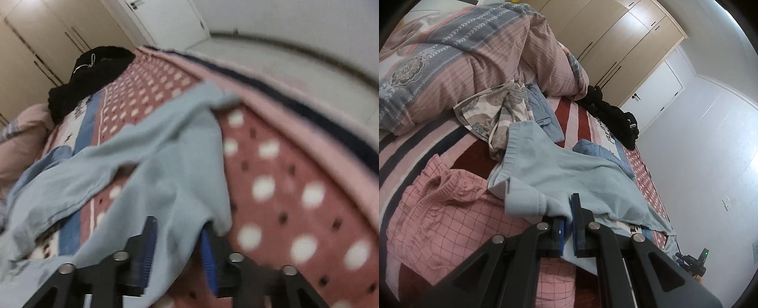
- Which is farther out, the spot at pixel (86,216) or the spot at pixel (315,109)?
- the spot at pixel (86,216)
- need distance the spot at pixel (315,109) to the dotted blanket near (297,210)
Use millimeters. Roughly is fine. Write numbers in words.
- one hundred twenty millimetres
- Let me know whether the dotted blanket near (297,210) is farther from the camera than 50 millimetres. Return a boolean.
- true
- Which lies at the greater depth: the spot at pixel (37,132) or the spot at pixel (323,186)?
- the spot at pixel (37,132)
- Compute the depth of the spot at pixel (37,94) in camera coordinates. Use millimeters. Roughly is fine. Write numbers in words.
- one thousand three hundred thirty-six millimetres
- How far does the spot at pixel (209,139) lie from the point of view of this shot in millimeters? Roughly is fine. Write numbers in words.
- one hundred eighty-two millimetres
